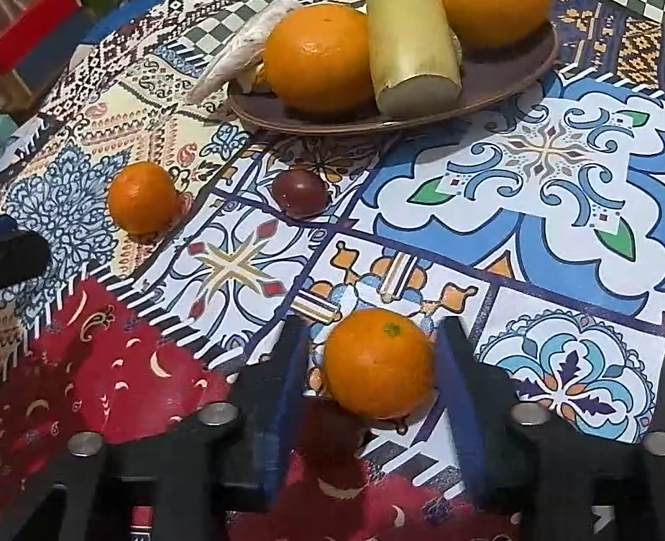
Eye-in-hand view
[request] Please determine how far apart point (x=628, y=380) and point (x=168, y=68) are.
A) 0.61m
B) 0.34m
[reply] B
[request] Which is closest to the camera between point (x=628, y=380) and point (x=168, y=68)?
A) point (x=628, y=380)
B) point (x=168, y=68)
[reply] A
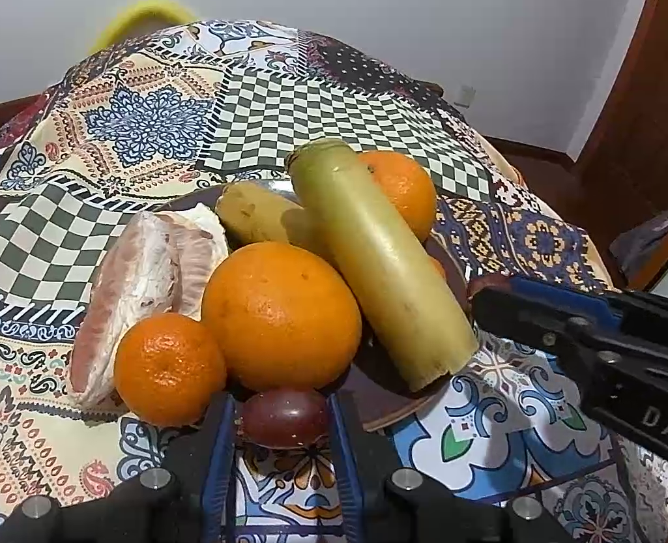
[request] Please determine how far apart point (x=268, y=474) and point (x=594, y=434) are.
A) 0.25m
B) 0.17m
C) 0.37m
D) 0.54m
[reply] B
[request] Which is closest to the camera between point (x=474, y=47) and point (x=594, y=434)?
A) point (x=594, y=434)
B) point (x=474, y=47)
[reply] A
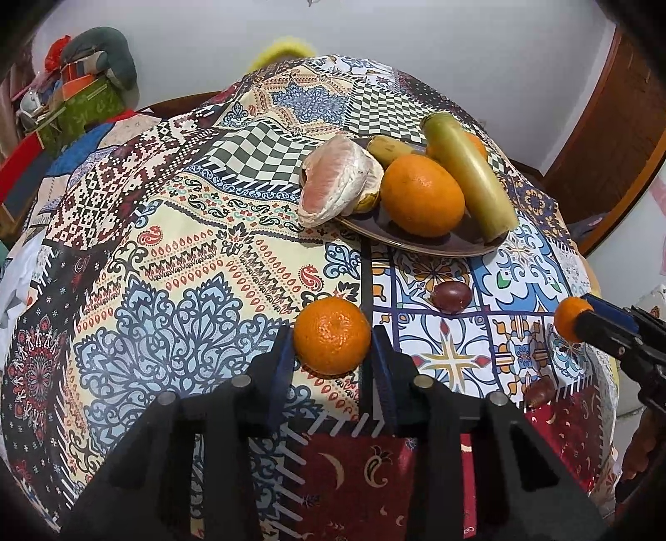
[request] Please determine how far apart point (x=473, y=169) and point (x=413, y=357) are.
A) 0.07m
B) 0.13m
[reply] B
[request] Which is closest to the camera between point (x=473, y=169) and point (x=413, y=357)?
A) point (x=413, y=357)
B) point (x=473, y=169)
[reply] A
